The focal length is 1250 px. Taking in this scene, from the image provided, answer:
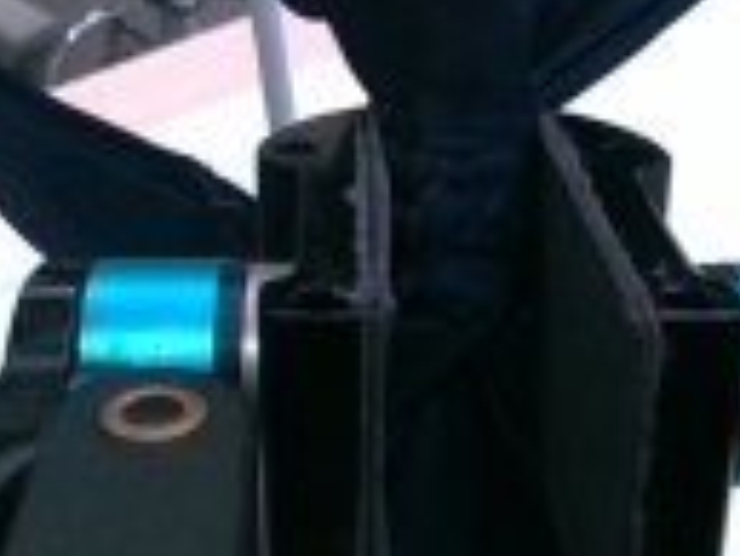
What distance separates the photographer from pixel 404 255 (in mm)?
97

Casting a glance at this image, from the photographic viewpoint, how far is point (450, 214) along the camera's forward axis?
0.097 m

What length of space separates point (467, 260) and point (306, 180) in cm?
1.4

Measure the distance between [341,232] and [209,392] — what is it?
2.2 cm

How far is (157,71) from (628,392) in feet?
1.333

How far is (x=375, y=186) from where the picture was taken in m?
0.095

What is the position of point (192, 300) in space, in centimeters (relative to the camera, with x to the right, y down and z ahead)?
(-1.2, 0.1, 8.3)

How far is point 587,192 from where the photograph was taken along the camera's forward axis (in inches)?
3.53

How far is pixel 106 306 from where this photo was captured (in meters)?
0.083

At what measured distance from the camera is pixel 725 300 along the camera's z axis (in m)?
0.079

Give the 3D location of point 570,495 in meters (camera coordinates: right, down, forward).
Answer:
(0.014, 0.015, 0.090)

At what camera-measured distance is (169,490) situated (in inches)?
2.53

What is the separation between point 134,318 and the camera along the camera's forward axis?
82mm

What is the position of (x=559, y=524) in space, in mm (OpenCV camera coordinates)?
(14, 18, 93)

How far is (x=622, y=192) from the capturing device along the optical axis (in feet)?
0.306
